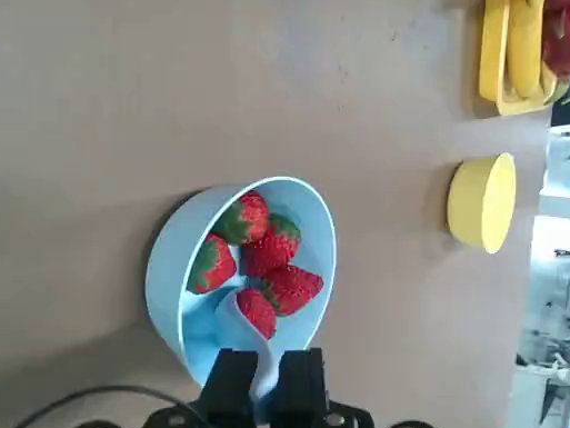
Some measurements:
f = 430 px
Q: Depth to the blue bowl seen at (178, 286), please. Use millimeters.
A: ~188 mm
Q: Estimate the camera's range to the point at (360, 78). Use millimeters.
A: ~340 mm
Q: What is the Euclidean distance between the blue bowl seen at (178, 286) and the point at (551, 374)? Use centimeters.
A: ~278.5 cm
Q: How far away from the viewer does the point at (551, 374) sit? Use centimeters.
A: ~232.7 cm
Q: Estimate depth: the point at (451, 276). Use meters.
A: ~0.546 m
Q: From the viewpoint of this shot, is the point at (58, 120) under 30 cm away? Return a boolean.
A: true
